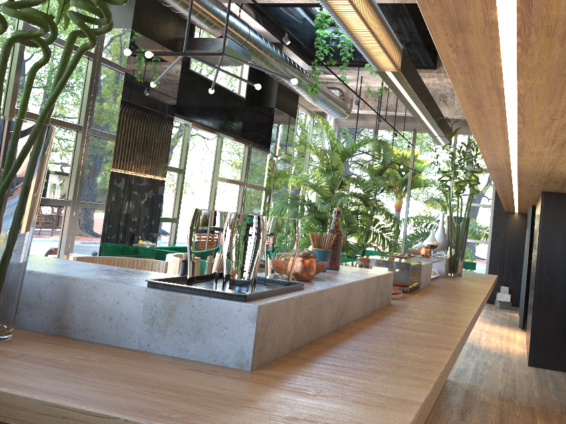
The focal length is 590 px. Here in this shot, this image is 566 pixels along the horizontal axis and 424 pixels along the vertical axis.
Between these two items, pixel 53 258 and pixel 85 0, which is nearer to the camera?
pixel 85 0

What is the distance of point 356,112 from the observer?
1342 centimetres

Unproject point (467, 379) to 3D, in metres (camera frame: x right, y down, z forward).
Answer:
(1.82, 1.66, 5.77)

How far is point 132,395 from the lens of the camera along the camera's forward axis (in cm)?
117

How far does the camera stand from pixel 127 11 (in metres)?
6.63

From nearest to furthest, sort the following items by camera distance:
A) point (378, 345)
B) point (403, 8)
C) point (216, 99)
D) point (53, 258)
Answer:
point (378, 345)
point (53, 258)
point (403, 8)
point (216, 99)

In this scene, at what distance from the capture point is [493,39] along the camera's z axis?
1737 mm

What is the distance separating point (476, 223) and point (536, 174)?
8.18 meters

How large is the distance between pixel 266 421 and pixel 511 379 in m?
5.55

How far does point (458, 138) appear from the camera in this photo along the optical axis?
13.2m

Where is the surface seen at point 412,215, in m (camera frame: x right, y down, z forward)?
(3.00, 0.08, 13.50)

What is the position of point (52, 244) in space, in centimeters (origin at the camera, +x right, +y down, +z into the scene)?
(-239, 33, 658)

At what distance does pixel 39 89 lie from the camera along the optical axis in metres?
6.14

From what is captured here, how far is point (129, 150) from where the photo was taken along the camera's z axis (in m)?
6.83

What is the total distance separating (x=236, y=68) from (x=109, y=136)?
3536mm

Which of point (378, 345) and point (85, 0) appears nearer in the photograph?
point (85, 0)

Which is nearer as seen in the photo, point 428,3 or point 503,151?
point 428,3

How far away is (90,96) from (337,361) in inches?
231

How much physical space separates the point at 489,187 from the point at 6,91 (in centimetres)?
1010

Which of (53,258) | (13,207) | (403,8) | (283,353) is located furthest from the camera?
(403,8)

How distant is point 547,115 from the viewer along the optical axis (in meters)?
2.67

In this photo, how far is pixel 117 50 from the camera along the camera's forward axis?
6.65 meters

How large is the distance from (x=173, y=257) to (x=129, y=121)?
3697 mm
